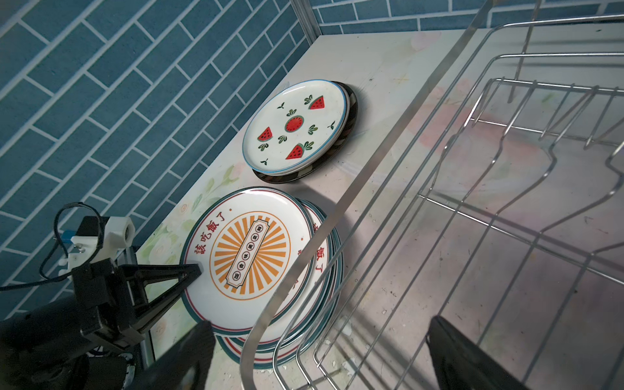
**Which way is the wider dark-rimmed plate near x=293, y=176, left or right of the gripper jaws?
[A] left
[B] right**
[A]

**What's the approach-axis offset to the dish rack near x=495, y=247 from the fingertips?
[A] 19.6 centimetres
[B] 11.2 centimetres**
[B]

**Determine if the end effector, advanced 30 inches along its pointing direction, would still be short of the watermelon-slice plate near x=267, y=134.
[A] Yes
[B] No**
[B]

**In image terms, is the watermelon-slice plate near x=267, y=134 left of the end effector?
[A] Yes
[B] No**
[A]

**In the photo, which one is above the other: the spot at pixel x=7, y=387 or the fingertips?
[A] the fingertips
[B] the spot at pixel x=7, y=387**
[A]

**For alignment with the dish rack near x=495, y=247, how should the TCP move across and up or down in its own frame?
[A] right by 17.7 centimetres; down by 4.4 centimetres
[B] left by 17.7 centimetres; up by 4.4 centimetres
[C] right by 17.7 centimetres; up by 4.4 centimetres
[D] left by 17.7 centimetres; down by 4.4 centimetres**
[A]

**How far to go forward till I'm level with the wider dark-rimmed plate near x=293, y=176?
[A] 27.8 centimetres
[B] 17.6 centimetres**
[A]

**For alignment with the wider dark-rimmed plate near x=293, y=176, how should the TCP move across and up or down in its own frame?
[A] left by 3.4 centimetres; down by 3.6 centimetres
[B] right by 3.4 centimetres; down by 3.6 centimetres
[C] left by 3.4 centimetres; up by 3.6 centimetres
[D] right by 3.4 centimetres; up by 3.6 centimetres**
[A]

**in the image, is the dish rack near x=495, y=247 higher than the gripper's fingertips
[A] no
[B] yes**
[B]

